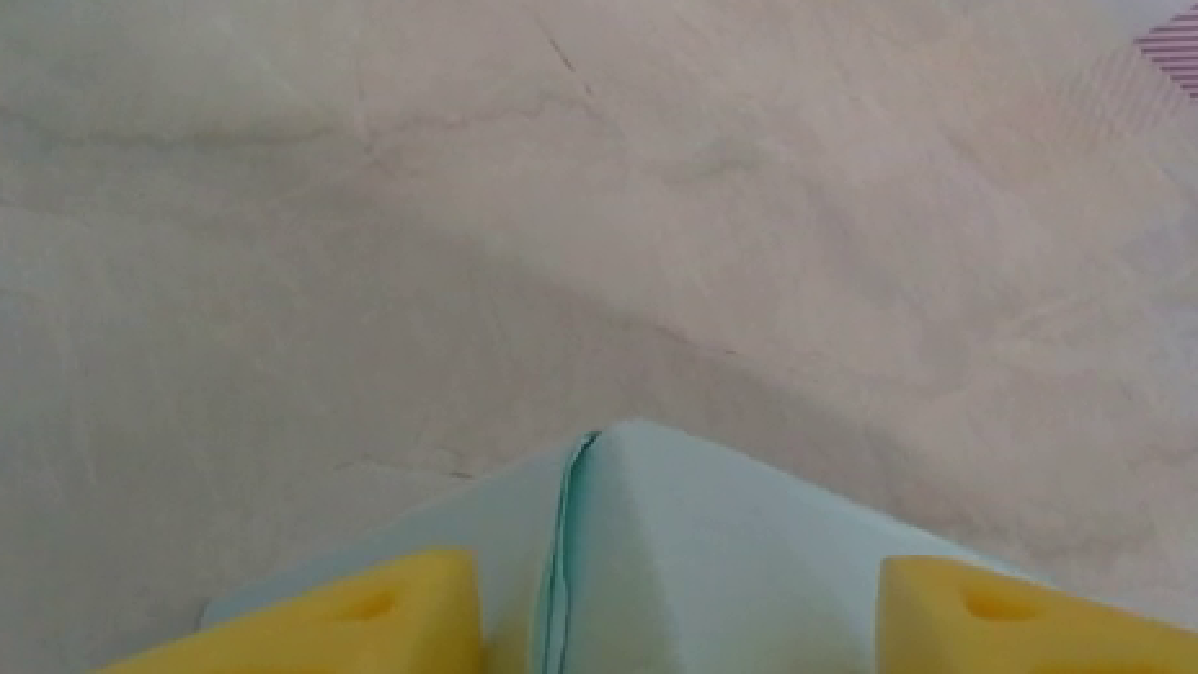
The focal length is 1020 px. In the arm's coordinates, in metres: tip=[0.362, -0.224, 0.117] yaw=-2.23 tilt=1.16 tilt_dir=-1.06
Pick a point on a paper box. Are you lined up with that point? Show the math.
Paper box: pixel (711, 510)
Going straight down, the gripper lands at: (678, 611)
Error right in the picture ≈ 0.007 m
Error up in the picture ≈ 0.012 m
Picture right, in the arm's axes = (cos(yaw), sin(yaw)) = (cos(-2.23), sin(-2.23)) = (-0.612, -0.790)
Picture up, in the arm's axes = (-sin(yaw), cos(yaw)) = (0.790, -0.612)
Move = error right × picture right + error up × picture up = 0.007 × (-0.612, -0.790) + 0.012 × (0.790, -0.612) = (0.005, -0.013) m
Goal = tip + move = (0.362, -0.224) + (0.005, -0.013) = (0.367, -0.237) m
Length of the move = √(0.005² + (-0.013)²) = 0.014 m
Lined up (within 0.02 m)? 0.014 < 0.02, so yes
